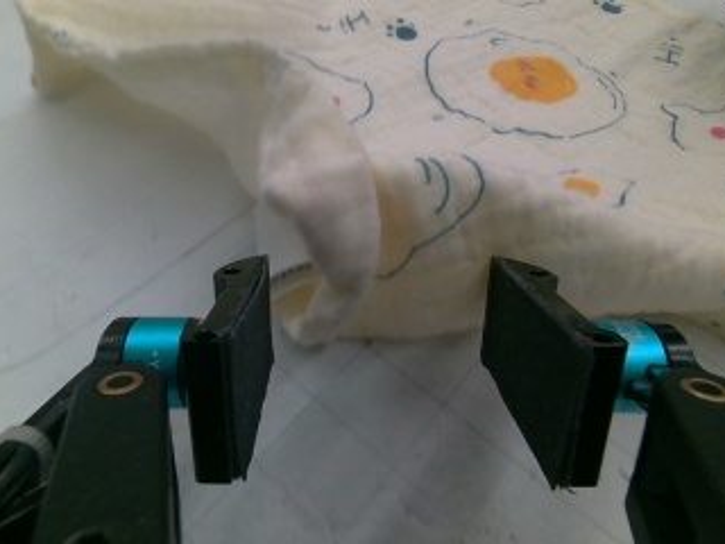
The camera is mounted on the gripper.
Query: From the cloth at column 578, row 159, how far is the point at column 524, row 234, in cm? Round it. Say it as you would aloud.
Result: nine centimetres
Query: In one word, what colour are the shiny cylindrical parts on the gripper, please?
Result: Blue
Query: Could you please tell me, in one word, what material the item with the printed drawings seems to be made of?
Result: Fabric
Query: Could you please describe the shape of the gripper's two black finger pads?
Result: Flat and roughly rectangular
